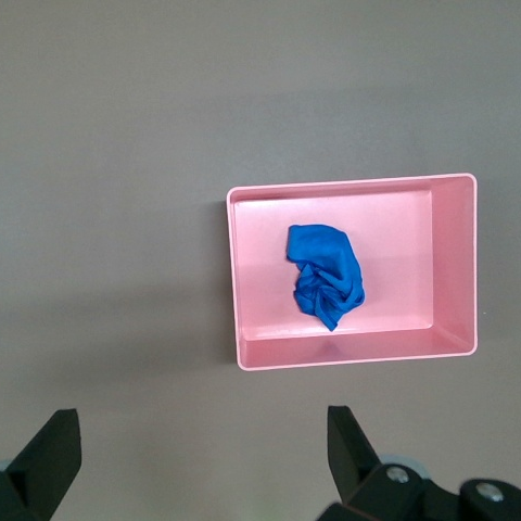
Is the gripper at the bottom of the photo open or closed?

It is open, with a wide gap between its two black fingers.

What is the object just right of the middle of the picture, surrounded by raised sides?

A crumpled blue cloth

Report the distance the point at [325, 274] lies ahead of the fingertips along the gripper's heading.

418mm

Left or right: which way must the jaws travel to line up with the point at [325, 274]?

right

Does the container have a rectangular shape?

Yes, it does

